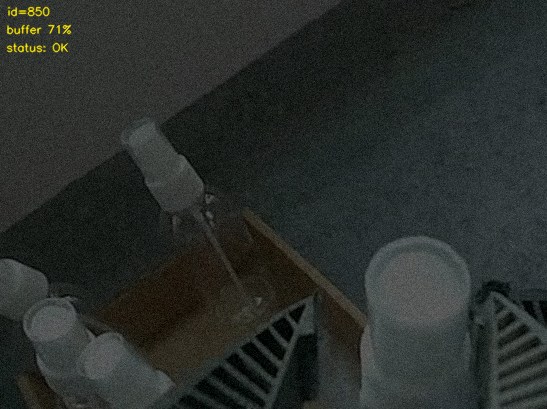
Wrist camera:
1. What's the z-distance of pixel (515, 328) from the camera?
about 11.2 centimetres
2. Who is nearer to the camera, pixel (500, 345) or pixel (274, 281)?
pixel (500, 345)
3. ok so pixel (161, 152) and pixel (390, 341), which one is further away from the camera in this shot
pixel (161, 152)
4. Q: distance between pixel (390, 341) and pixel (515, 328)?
about 2.3 centimetres
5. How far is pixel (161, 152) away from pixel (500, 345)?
about 21.2 centimetres
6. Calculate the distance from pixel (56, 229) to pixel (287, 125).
about 18.4 centimetres
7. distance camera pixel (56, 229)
about 48.1 centimetres
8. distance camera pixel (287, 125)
about 49.0 centimetres
